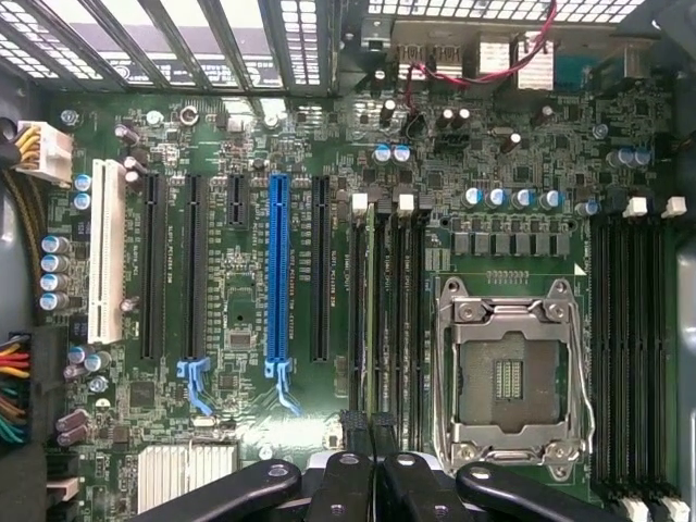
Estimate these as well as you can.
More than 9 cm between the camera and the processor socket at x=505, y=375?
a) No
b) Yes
b) Yes
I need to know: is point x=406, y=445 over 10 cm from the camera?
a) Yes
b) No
a) Yes
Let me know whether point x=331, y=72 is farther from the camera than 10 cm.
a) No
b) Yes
b) Yes
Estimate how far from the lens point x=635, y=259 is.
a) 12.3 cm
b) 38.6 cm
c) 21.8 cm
c) 21.8 cm
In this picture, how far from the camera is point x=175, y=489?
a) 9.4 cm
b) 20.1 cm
b) 20.1 cm
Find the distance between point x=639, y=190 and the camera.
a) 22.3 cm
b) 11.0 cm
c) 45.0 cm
a) 22.3 cm
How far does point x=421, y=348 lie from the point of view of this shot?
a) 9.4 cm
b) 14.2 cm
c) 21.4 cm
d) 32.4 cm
c) 21.4 cm
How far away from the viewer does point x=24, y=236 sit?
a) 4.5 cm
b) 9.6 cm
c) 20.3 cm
c) 20.3 cm
